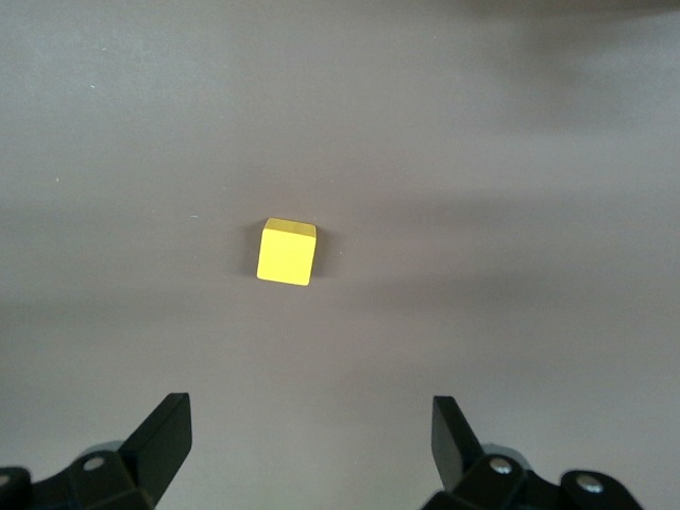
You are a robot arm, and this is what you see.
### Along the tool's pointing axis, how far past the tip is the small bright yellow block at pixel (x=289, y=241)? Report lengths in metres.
0.219

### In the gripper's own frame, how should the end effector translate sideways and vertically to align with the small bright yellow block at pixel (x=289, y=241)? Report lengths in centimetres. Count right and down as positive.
(-3.5, -4.8)

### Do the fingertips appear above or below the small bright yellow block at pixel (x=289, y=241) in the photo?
below

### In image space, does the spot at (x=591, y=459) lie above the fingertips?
no

